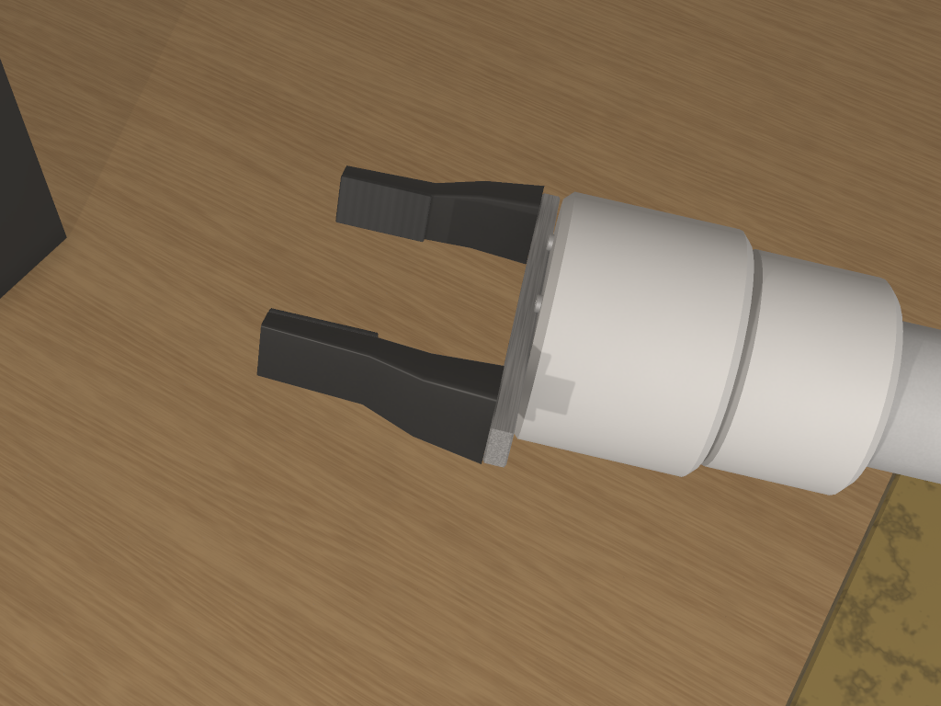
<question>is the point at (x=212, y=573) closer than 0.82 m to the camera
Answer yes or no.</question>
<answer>no</answer>
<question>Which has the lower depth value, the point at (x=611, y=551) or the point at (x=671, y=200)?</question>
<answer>point at (x=611, y=551)</answer>
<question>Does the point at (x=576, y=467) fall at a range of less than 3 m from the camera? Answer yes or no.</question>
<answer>yes</answer>
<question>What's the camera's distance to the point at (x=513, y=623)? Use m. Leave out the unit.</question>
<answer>1.48</answer>
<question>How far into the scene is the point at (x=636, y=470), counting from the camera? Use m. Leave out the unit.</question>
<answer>1.62</answer>
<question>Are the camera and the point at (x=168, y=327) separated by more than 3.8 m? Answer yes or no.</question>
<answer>no</answer>
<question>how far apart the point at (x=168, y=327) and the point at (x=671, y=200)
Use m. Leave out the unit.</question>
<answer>0.81</answer>
